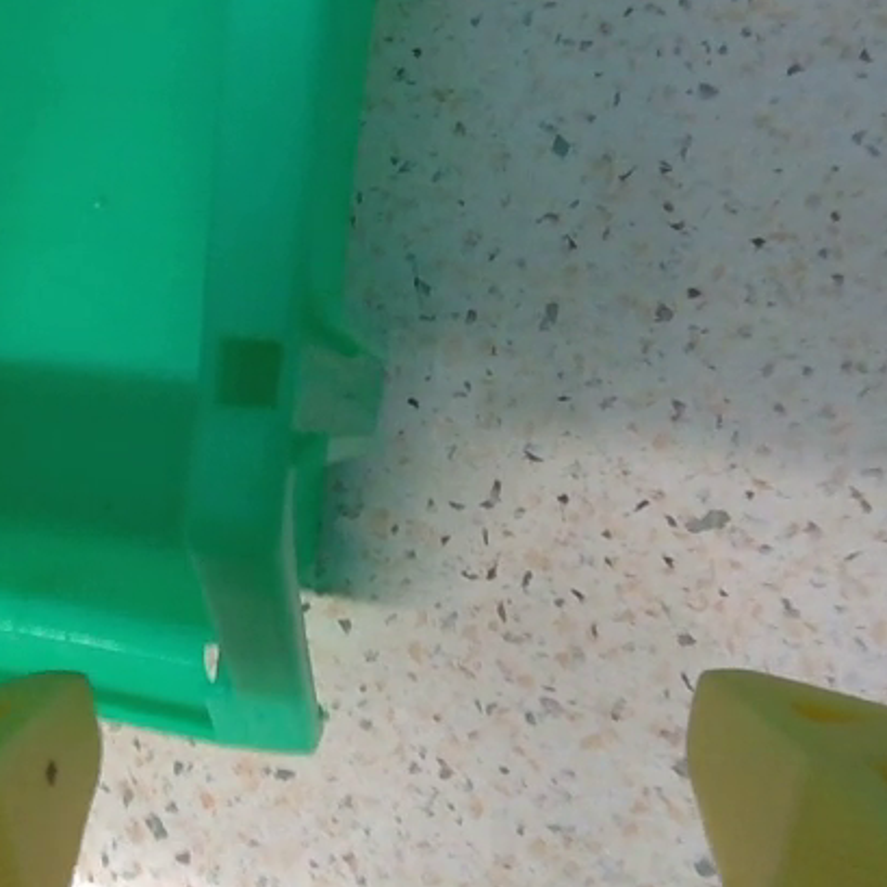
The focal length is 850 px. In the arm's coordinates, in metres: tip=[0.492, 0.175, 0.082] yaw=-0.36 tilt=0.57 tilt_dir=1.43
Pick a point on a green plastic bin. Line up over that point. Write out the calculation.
Green plastic bin: pixel (24, 376)
Where the gripper would land: (438, 614)
Error right in the picture ≈ -0.083 m
Error up in the picture ≈ 0.047 m
Picture right, in the arm's axes = (cos(yaw), sin(yaw)) = (cos(-0.36), sin(-0.36)) = (0.936, -0.352)
Picture up, in the arm's axes = (-sin(yaw), cos(yaw)) = (0.352, 0.936)
Move = error right × picture right + error up × picture up = -0.083 × (0.936, -0.352) + 0.047 × (0.352, 0.936) = (-0.061, 0.073) m
Goal = tip + move = (0.492, 0.175) + (-0.061, 0.073) = (0.431, 0.248) m
Distance to move = √((-0.061)² + 0.073²) = 0.095 m
Lined up to begin with (within 0.02 m)? 0.095 ≥ 0.02, so no
